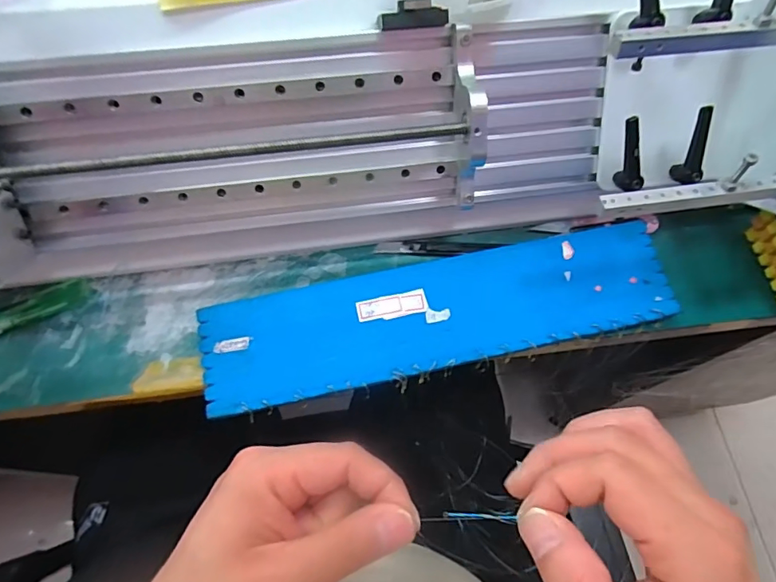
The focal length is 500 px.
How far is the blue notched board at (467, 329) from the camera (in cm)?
36.8
